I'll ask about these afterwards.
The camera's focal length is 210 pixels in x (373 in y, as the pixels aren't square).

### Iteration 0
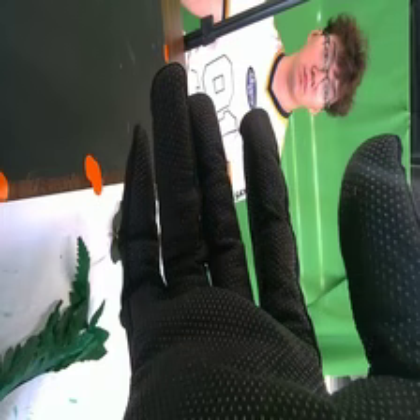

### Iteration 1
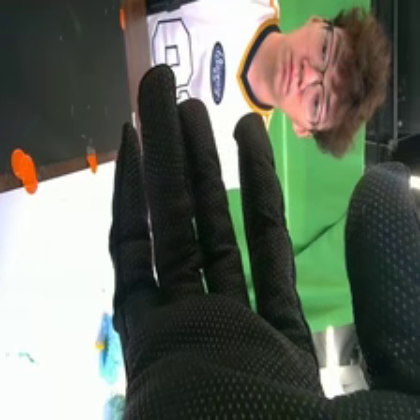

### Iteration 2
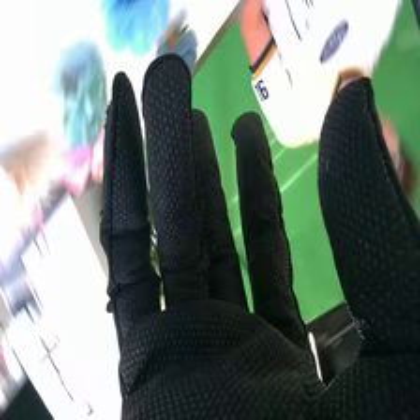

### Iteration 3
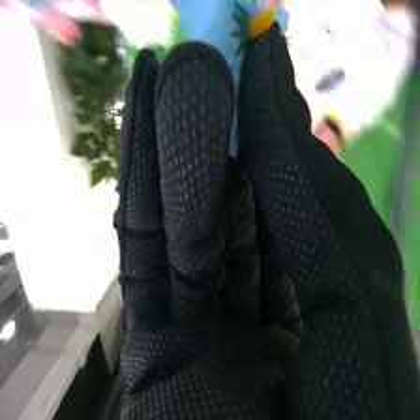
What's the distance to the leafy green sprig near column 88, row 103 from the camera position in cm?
194.4
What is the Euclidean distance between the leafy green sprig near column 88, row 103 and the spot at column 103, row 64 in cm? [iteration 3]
25.4
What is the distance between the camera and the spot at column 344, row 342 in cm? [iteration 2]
244.4
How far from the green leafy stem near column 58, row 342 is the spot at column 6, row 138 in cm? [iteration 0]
7.7
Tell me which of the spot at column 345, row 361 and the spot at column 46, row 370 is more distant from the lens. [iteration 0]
spot at column 345, row 361
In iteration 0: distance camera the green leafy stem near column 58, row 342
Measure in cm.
13.8
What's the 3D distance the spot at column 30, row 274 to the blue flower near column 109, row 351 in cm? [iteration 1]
11.6
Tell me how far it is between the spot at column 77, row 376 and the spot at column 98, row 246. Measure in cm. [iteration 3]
111.5
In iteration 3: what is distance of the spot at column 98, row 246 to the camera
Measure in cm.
226.6
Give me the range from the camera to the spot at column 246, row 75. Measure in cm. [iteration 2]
121.5
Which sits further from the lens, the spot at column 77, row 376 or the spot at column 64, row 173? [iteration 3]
spot at column 77, row 376
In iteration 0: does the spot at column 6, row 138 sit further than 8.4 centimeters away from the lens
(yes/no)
yes
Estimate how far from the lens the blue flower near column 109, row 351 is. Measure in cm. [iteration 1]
25.3
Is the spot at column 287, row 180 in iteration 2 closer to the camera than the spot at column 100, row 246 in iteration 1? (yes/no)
no
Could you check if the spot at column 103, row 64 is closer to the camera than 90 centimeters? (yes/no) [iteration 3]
no
